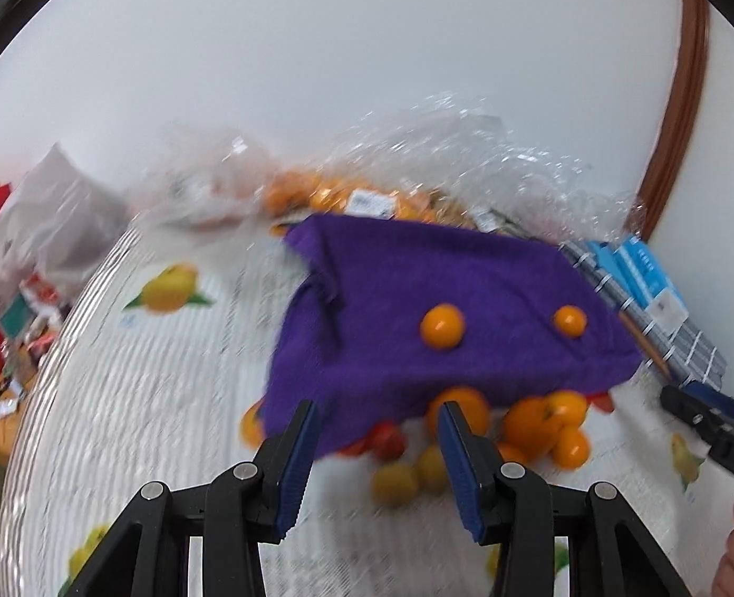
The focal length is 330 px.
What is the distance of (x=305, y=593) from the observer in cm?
11.0

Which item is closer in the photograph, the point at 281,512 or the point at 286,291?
the point at 281,512

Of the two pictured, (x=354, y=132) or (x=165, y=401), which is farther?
(x=354, y=132)

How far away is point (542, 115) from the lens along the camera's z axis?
436 millimetres

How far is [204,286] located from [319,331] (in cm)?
14.2

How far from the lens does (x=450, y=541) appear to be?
142 mm

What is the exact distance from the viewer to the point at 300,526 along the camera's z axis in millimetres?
140

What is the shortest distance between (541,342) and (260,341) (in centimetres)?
25.4

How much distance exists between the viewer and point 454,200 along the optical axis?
42.7 cm

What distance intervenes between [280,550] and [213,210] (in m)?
0.294

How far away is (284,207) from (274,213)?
0.058 feet

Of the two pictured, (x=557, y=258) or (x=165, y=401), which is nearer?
(x=165, y=401)

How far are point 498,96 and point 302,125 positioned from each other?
1.006ft

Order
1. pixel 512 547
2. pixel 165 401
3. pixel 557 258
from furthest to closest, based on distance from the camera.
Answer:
1. pixel 557 258
2. pixel 165 401
3. pixel 512 547

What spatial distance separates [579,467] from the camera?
0.568 feet

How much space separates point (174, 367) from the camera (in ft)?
0.670

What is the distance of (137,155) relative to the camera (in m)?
0.385

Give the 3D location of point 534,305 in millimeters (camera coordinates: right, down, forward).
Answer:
(182, 5, 320)

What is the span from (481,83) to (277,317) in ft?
1.492

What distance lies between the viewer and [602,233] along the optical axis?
49.5 cm

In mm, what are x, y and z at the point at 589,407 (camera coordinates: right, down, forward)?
(204, 95, 233)

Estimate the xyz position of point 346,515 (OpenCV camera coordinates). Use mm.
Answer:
(-13, 118, 150)

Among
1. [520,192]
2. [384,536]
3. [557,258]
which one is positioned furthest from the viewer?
[520,192]
